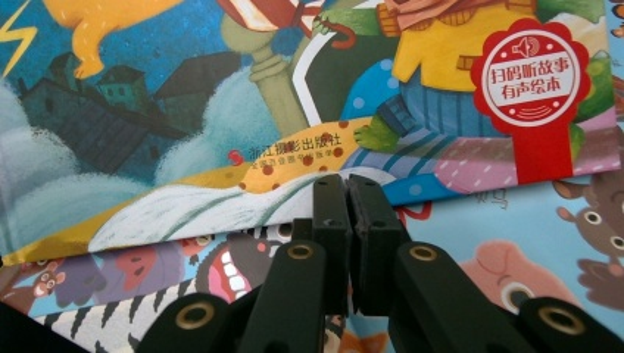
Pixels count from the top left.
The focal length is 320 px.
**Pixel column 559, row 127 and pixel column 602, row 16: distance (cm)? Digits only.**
3.3

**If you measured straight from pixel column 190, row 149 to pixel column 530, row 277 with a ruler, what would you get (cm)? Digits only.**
11.2

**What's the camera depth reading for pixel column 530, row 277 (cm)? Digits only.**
9.6

